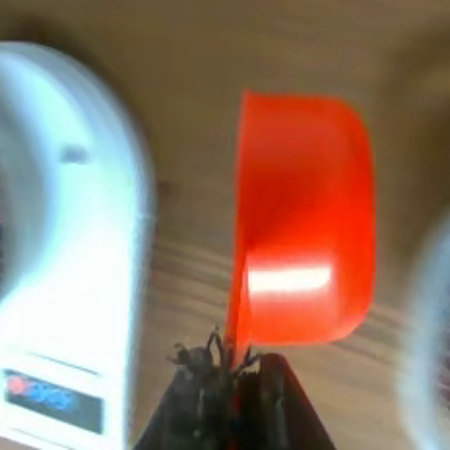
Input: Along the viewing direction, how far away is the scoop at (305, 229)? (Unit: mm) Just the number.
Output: 119
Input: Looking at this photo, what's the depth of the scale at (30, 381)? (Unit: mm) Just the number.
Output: 345
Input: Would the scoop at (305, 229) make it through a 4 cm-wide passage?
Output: Yes
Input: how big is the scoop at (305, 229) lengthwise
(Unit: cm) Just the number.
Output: 5.1
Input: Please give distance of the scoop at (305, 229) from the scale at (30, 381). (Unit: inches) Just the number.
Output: 11.2
